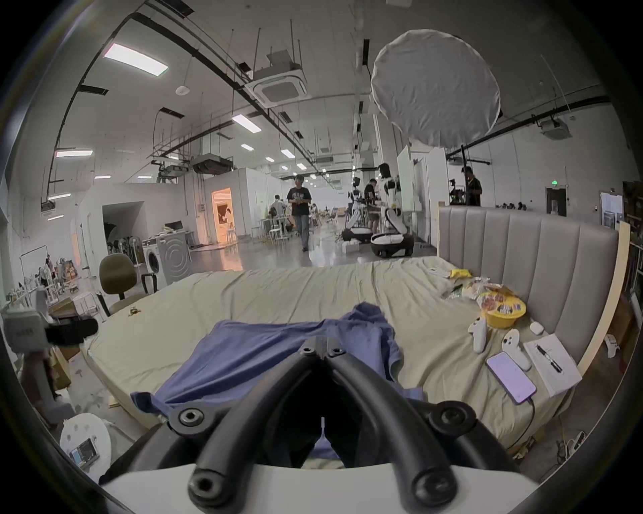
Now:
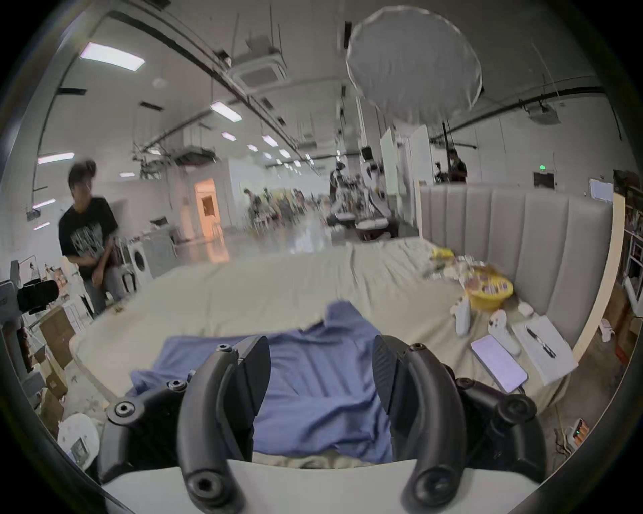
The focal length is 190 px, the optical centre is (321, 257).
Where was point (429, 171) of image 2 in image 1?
[445, 190]
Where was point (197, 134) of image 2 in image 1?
[216, 142]
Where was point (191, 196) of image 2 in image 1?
[207, 203]
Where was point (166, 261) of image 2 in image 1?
[180, 265]
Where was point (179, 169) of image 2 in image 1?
[197, 176]
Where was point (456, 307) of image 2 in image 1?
[473, 326]
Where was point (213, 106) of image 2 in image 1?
[234, 118]
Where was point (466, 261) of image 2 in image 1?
[483, 281]
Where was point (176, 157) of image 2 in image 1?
[195, 163]
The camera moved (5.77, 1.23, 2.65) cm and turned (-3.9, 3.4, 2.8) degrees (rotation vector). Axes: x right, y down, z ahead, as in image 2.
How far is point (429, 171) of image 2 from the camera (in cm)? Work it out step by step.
In image 1: (445, 190)
Lens distortion: too large to triangulate
Estimated depth ≈ 231.1 cm
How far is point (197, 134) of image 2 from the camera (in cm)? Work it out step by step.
In image 1: (216, 142)
Lens distortion: too large to triangulate
Estimated depth ≈ 542.4 cm
